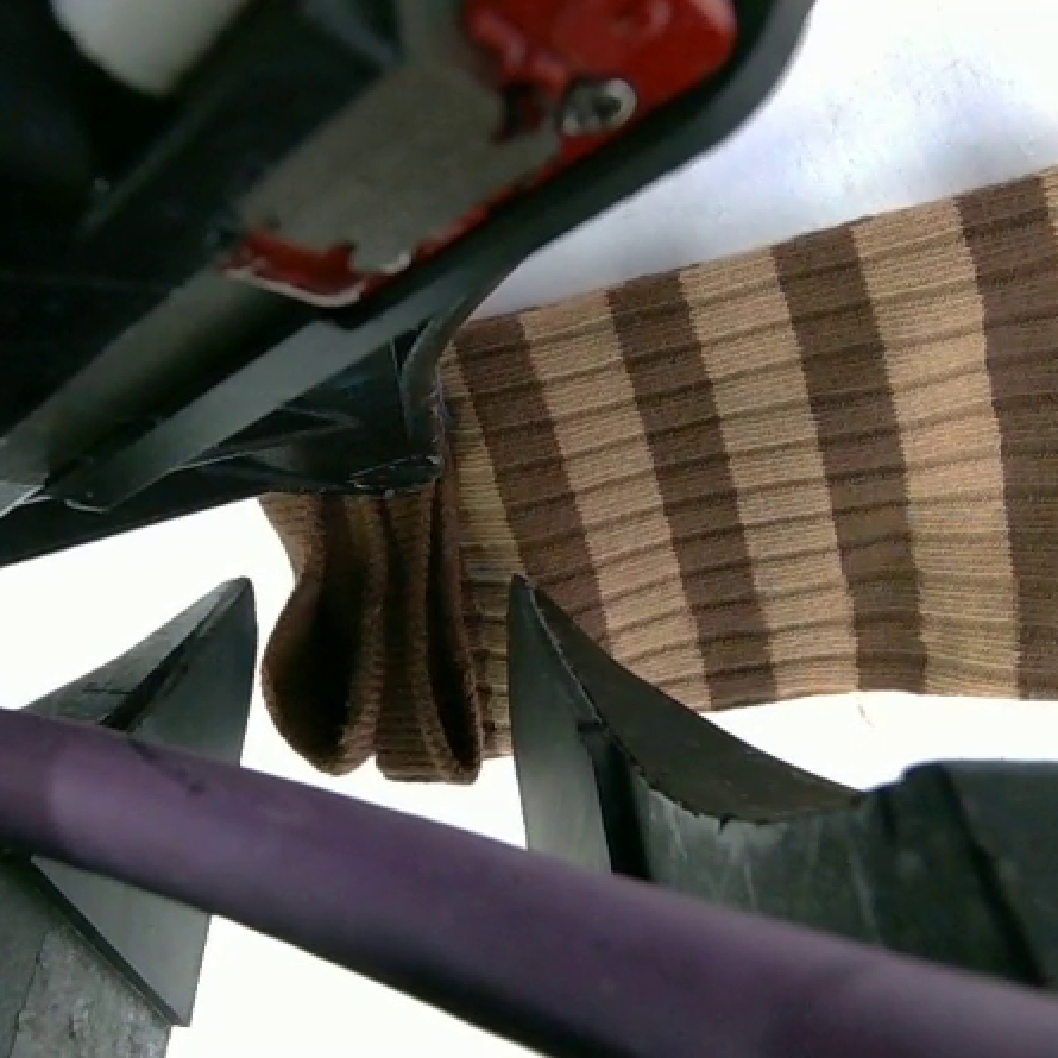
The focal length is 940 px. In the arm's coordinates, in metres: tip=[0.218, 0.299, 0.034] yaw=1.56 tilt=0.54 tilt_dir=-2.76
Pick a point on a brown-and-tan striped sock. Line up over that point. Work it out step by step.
Brown-and-tan striped sock: pixel (833, 462)
Where the gripper would land: (387, 581)
Offset right in the image: about 0.069 m
Offset up in the image: about 0.020 m
Image right, in the arm's axes = (cos(yaw), sin(yaw)) = (cos(1.56), sin(1.56)) = (0.011, 1.000)
Image up, in the arm's axes = (-sin(yaw), cos(yaw)) = (-1.000, 0.011)
Move = offset right * image right + offset up * image up = 0.069 * (0.011, 1.000) + 0.020 * (-1.000, 0.011) = (-0.019, 0.069) m
Target = tip + move = (0.218, 0.299) + (-0.019, 0.069) = (0.199, 0.368) m
Distance to move = sqrt((-0.019)^2 + 0.069^2) = 0.072 m
Lined up before moving (within 0.02 m)? 0.072 >= 0.02, so no
